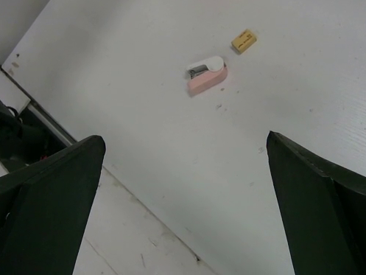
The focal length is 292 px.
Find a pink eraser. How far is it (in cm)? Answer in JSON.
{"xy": [206, 80], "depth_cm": 42.8}
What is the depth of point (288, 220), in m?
0.12
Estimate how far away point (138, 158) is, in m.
0.45
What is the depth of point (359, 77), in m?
0.37
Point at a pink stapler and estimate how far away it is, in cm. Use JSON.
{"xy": [209, 65], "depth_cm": 43.1}
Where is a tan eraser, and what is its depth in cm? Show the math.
Pixel: (244, 41)
Edges: (234, 49), (253, 33)
Apparent span = sqrt((253 - 234)^2 + (49 - 33)^2) = 25 px
True span: about 3.6 cm
Depth = focal length * true span / apparent span = 292 * 3.6 / 25 = 42.0 cm
